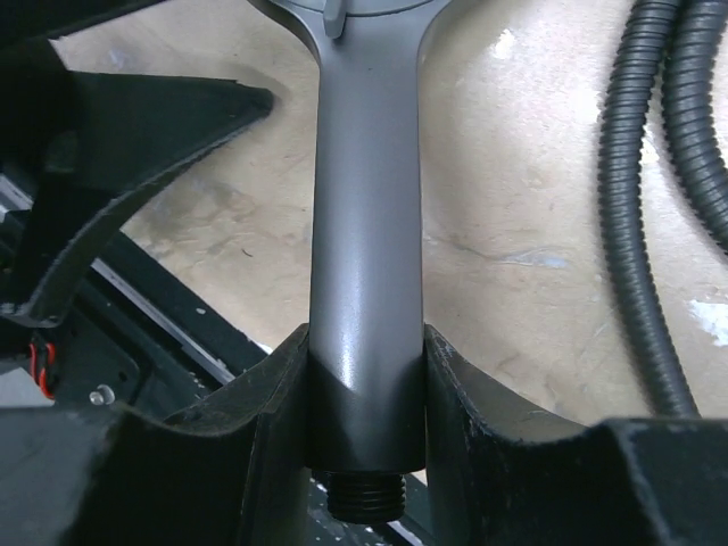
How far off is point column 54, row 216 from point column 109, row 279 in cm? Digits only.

11.6

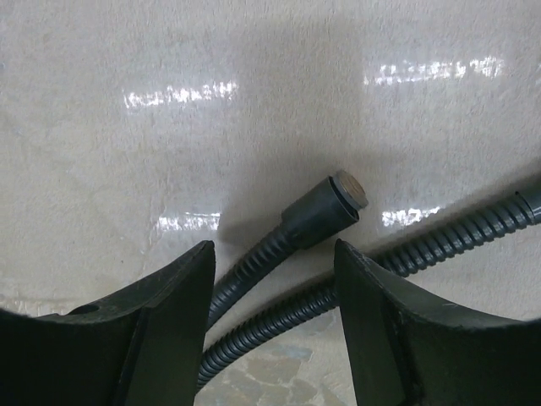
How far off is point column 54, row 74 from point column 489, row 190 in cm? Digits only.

19.0

